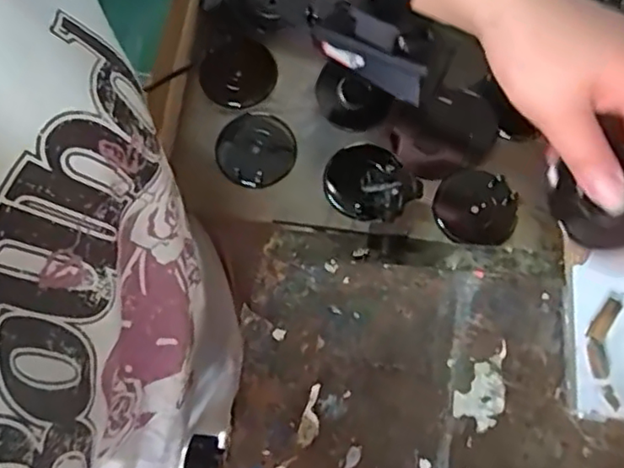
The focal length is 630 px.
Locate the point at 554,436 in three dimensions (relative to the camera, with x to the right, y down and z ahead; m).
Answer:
(0.127, 0.106, 0.333)

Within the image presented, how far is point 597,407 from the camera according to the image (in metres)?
0.33

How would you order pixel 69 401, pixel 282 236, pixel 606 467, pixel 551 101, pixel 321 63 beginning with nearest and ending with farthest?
pixel 69 401 → pixel 551 101 → pixel 606 467 → pixel 282 236 → pixel 321 63

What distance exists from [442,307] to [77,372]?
0.20m

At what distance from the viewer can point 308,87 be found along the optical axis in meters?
0.46

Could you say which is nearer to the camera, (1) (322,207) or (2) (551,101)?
(2) (551,101)

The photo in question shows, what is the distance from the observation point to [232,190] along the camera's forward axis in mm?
439

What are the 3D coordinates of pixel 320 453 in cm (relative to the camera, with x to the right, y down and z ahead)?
(0.5, 11.7, 33.8)

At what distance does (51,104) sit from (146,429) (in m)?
0.19

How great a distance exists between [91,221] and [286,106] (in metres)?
0.24

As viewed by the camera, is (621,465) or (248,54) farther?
(248,54)

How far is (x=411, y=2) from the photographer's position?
31.8 cm

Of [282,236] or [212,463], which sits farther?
[282,236]

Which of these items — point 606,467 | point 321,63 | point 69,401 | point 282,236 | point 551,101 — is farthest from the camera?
point 321,63

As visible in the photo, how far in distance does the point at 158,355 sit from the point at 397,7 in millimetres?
221

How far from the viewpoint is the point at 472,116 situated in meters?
0.47

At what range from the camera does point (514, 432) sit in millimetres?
336

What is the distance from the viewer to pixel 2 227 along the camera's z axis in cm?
22.8

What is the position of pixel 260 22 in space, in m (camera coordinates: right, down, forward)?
(-0.038, -0.160, 0.469)

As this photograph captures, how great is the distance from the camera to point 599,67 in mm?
275

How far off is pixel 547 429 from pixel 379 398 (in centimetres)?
8.8

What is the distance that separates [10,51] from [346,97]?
10.89 inches

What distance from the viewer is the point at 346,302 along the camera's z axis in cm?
36.1
